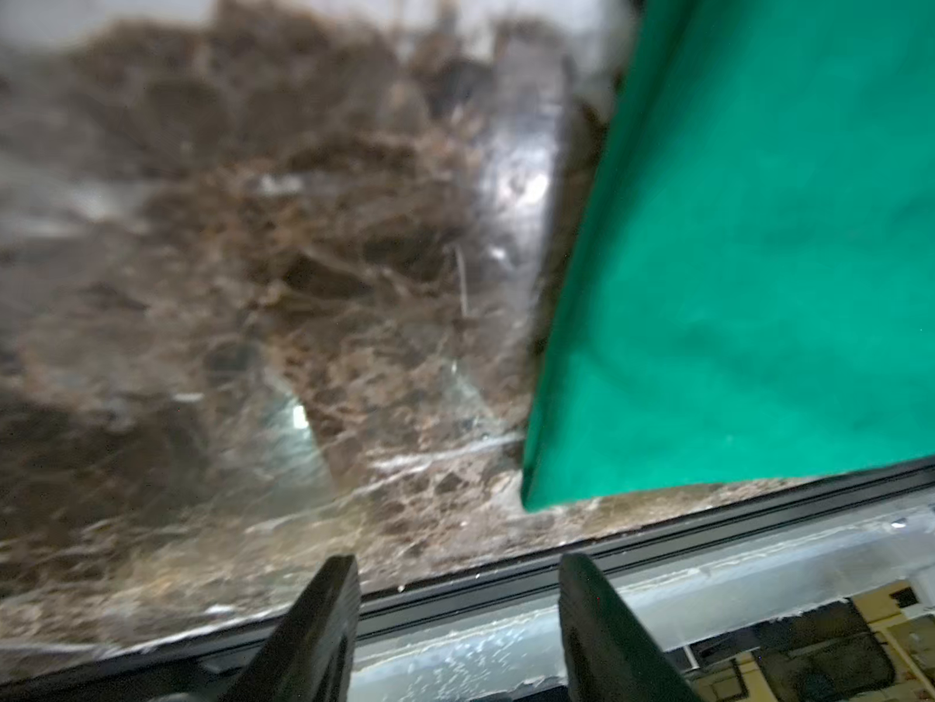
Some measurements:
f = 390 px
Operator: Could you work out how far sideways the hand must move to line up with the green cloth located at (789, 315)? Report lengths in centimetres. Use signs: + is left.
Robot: -6.7
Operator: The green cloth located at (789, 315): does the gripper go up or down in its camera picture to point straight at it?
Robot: up
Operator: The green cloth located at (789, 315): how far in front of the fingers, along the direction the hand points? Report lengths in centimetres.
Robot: 1.1
